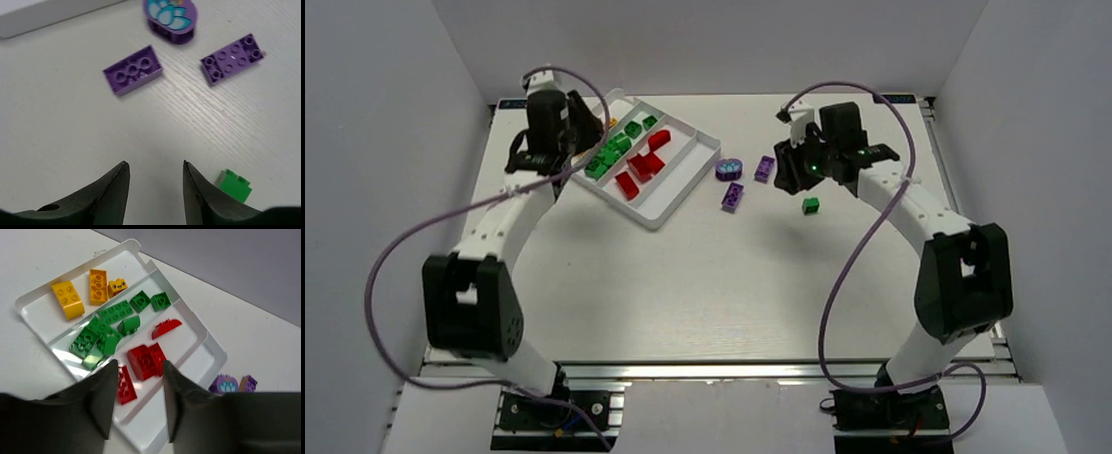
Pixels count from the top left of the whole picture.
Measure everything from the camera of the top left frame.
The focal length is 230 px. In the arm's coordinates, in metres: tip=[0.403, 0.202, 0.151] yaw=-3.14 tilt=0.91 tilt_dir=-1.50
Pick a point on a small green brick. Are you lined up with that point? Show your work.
Small green brick: pixel (234, 186)
Going straight down, the gripper lands at: (169, 157)
Offset right in the picture: about 0.072 m
Offset up in the picture: about -0.028 m
Picture right, in the arm's axes = (cos(yaw), sin(yaw)) = (cos(-3.14), sin(-3.14)) = (-1.000, -0.002)
Picture up, in the arm's axes = (-sin(yaw), cos(yaw)) = (0.002, -1.000)
Move = offset right * picture right + offset up * picture up = 0.072 * (-1.000, -0.002) + (-0.028) * (0.002, -1.000) = (-0.072, 0.028) m
Goal = tip + move = (0.403, 0.202) + (-0.072, 0.028) = (0.331, 0.230) m
Length of the move = sqrt((-0.072)^2 + 0.028^2) = 0.077 m
Lined up (within 0.02 m)? 0.077 >= 0.02, so no
